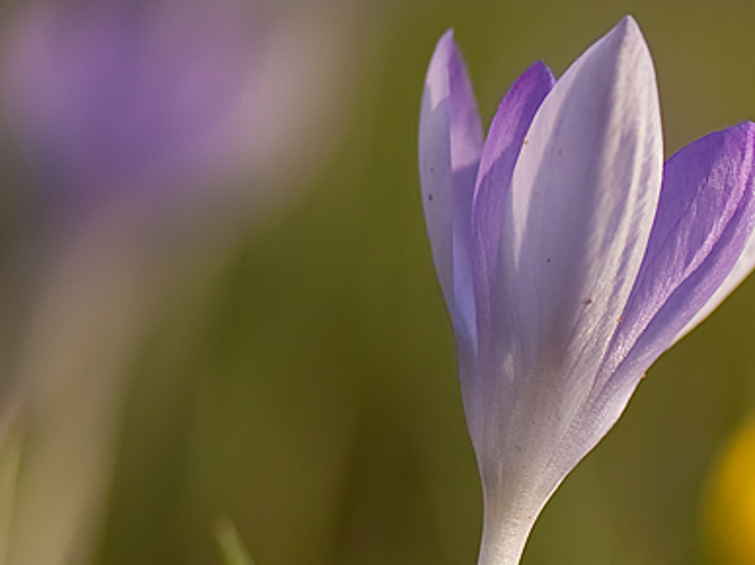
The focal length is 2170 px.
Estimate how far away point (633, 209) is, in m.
0.16
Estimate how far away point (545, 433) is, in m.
0.17
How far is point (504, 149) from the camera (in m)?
0.17
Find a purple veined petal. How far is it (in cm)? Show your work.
Location: (578, 215)
Opposite edges: (535, 410), (625, 20)
Span in pixels = sqrt((625 - 535)^2 + (410 - 20)^2) = 400 px
Actual span: about 3.0 cm
Depth = focal length * actual span / span in pixels = 2170 * 3.0 / 400 = 16.3 cm
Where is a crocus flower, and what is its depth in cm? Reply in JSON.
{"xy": [555, 369], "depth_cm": 16.9}
